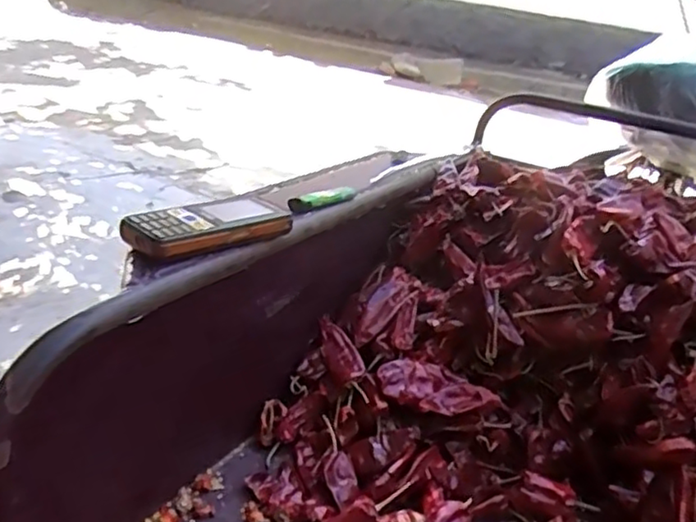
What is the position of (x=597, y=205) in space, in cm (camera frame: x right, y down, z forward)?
(26.5, -5.9, 68.4)

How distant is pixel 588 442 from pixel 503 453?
3.16 inches

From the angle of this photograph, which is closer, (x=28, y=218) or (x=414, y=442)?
(x=414, y=442)

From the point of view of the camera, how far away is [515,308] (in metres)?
0.66

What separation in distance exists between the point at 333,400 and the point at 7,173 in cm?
213.2

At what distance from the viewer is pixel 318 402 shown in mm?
643

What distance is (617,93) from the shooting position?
0.91 metres

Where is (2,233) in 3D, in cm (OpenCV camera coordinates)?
(-102.9, -8.2, 192.8)

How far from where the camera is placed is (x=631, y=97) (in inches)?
35.52

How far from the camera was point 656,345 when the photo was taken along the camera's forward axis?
0.59 meters

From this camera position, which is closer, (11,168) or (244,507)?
(244,507)

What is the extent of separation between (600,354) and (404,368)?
192 mm

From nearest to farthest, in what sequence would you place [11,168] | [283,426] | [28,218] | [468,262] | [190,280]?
[190,280]
[283,426]
[468,262]
[28,218]
[11,168]

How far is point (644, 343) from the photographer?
61.6 cm

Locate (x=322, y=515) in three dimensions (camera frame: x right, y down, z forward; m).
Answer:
(-0.021, 0.215, 0.547)

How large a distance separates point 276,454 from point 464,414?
0.609ft

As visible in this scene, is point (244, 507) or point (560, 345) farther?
point (560, 345)

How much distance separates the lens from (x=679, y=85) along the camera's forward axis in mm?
841

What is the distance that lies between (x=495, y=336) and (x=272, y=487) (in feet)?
0.85

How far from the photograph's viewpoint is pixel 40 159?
98.81 inches

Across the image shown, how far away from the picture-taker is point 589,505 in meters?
0.59

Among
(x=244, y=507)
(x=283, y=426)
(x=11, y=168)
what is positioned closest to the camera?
(x=244, y=507)

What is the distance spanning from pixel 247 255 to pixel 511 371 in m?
0.31
